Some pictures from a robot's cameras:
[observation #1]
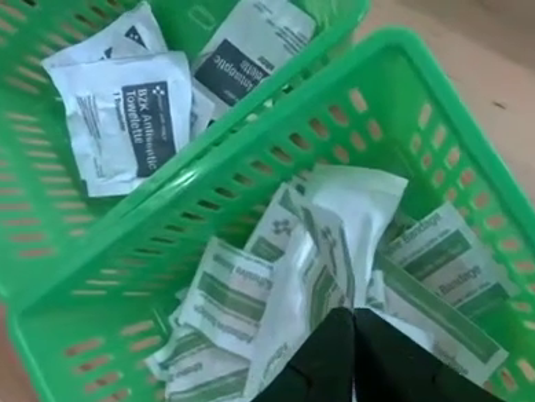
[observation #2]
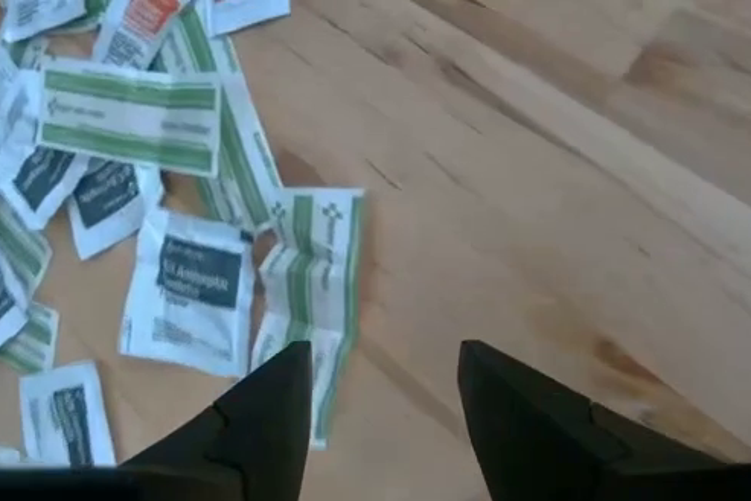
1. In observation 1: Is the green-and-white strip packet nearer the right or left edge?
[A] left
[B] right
[B]
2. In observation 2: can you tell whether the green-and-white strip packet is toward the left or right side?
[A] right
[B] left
[B]
